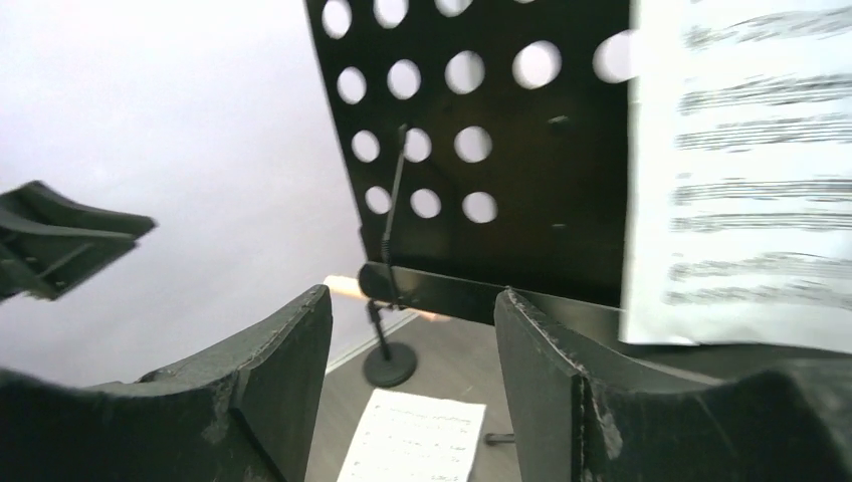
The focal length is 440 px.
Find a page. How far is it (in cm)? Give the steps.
Pixel: (415, 441)
Edge pixels: (354, 434), (475, 453)
Size in pixels = sqrt((475 - 354)**2 + (453 - 434)**2) = 122 px
Physical size ~ 21.3 cm
Distance from the camera = focal length * physical size / size in pixels = 440 * 21.3 / 122 = 76.8 cm
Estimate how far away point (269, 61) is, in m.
0.72
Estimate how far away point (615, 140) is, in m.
0.22
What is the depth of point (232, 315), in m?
0.84
